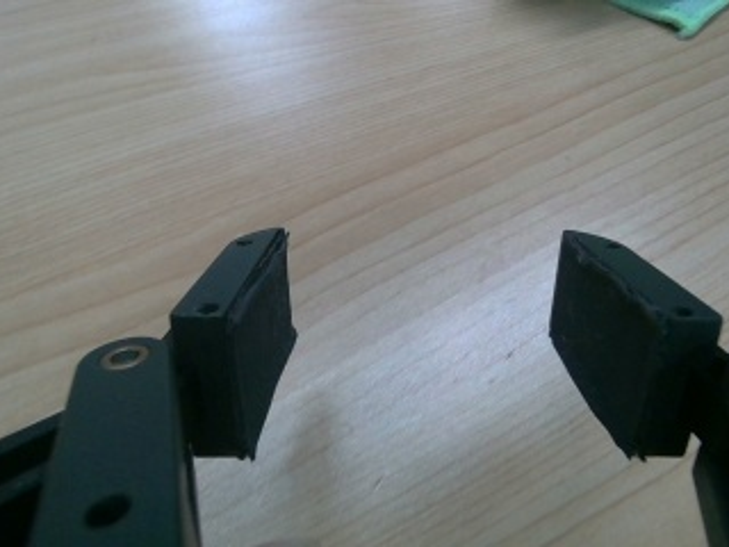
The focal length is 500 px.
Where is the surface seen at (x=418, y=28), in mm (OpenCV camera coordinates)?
(25, -112, 224)

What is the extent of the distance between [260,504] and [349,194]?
0.328ft

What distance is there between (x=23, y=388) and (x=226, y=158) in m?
0.095

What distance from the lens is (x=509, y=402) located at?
13.2 centimetres

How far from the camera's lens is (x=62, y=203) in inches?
6.82

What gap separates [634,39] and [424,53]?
0.320 feet

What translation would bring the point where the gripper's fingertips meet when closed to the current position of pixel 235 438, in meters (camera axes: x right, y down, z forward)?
(-0.031, 0.030, -0.030)

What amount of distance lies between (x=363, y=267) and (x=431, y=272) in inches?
0.85

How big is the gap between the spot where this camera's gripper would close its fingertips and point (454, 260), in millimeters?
53

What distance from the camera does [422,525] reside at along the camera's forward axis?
118 mm

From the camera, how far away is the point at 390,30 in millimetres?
223

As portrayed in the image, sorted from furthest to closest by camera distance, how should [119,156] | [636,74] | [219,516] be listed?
[636,74]
[119,156]
[219,516]

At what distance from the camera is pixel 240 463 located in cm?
12.7

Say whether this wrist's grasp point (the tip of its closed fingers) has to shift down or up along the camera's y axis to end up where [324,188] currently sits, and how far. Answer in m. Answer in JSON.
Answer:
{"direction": "up", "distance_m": 0.025}

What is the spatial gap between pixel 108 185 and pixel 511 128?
0.149 m

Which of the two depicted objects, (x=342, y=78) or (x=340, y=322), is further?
(x=342, y=78)

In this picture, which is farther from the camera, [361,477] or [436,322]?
[436,322]

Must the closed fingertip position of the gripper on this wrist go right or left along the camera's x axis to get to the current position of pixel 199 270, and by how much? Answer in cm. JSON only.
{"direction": "left", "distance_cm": 6.2}

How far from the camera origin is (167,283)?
0.155 m

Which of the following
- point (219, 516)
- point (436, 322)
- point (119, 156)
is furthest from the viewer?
point (119, 156)

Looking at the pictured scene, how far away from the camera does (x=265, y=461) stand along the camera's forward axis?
0.416 ft

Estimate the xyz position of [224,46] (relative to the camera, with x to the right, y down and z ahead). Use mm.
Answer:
(-61, -99, 218)

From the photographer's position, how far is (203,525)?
119mm

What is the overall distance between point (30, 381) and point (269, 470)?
0.072m

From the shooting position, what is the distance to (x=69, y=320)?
0.491ft

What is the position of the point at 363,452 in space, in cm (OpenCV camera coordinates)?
(0.0, 4.6, 12.7)

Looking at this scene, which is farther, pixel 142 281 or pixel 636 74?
pixel 636 74
